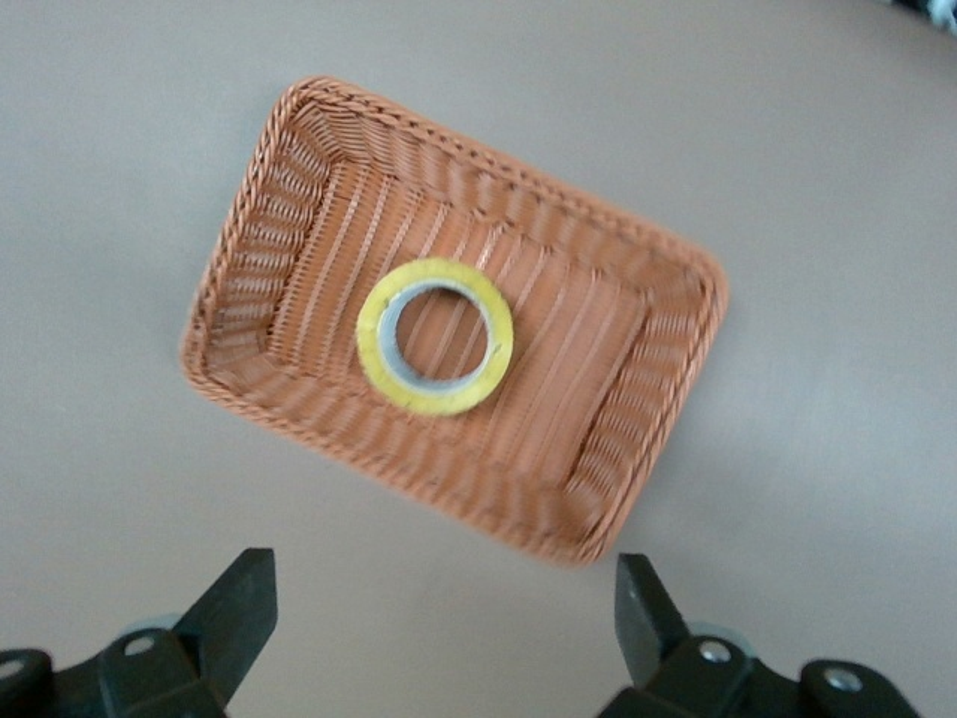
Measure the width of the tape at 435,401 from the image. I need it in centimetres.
My estimate is 11.2 cm.
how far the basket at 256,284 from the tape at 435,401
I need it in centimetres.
16.7 cm or so.
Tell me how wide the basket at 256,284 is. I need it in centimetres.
Around 24.3 cm across.
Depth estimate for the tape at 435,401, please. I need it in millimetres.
423 mm.
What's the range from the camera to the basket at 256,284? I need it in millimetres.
That's 445 mm.
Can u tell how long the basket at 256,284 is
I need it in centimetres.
close to 34.7 cm
